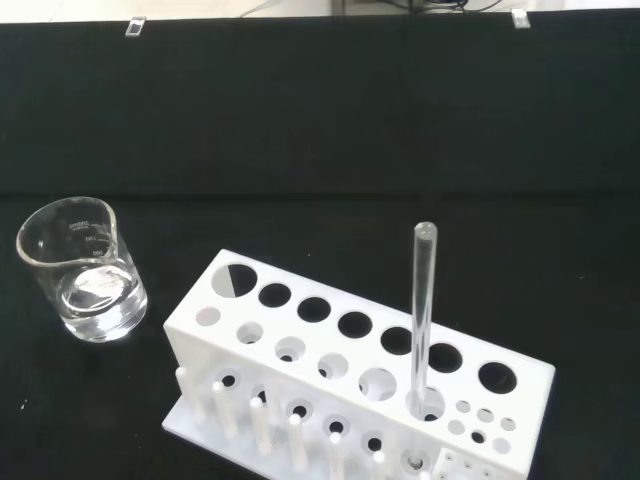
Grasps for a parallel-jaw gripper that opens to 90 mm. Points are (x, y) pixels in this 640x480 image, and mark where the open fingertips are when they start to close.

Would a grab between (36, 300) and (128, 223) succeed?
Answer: Yes

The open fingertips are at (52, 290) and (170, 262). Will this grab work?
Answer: No

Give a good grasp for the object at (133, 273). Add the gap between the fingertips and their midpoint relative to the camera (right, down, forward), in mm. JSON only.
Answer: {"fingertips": [[17, 283], [137, 231]], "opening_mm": 89, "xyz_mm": [-178, 11, 450]}

